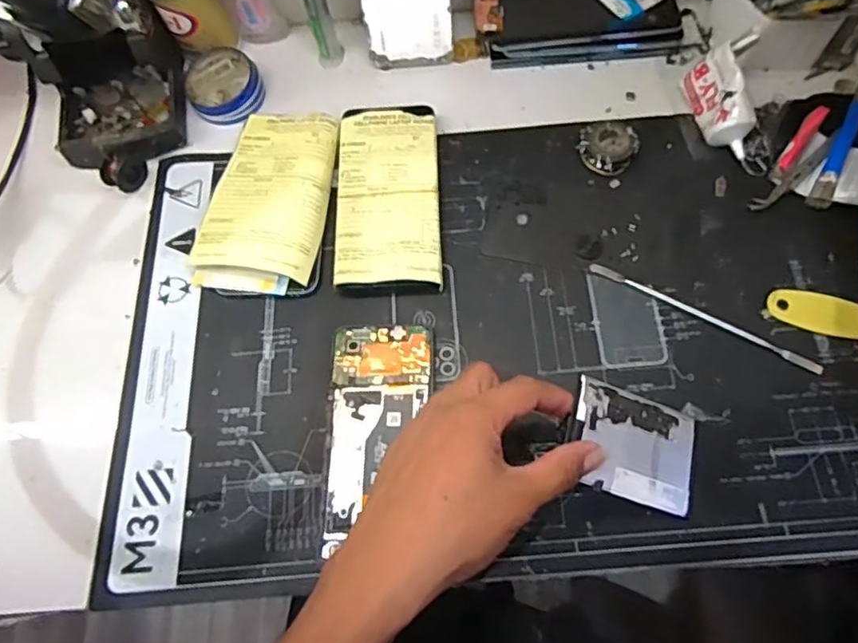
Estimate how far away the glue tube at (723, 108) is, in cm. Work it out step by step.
Edge pixels: (704, 54), (743, 157)
Physical size ≈ 8.8 cm
Size in the image = √((743 - 704)² + (157 - 54)²) = 110 px
Focal length ≈ 620 px
Depth = focal length · physical size / size in the image = 620 · 8.8 / 110 = 49.6 cm
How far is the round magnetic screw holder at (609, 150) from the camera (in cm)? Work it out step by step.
Edge pixels: (576, 149), (639, 149)
Physical size ≈ 5.0 cm
Size in the image = 639 - 576 = 63 px
Depth = focal length · physical size / size in the image = 620 · 5.0 / 63 = 49.2 cm
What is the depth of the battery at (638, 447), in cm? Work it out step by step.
Edge pixels: (569, 427), (692, 471)
Physical size ≈ 8.0 cm
Size in the image = √((692 - 569)² + (471 - 427)²) = 131 px
Depth = focal length · physical size / size in the image = 620 · 8.0 / 131 = 37.9 cm
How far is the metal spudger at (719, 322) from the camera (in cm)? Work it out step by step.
Edge pixels: (587, 265), (823, 372)
Physical size ≈ 18.7 cm
Size in the image = √((823 - 587)² + (372 - 265)²) = 259 px
Depth = focal length · physical size / size in the image = 620 · 18.7 / 259 = 44.8 cm
